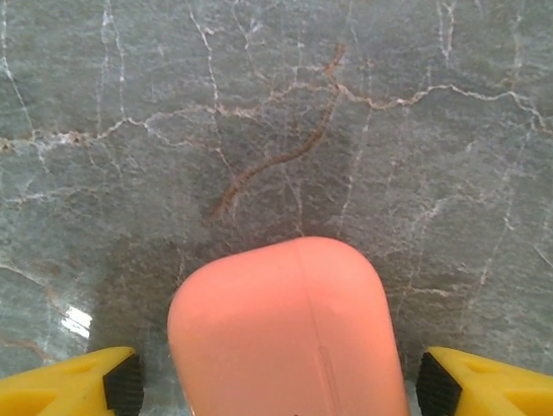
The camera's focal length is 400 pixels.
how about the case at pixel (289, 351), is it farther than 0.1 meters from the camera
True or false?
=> false
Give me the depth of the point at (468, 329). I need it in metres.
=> 0.093 meters
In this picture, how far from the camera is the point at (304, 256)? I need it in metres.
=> 0.076 meters
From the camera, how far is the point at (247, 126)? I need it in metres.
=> 0.087 meters
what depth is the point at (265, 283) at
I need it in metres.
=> 0.074 meters
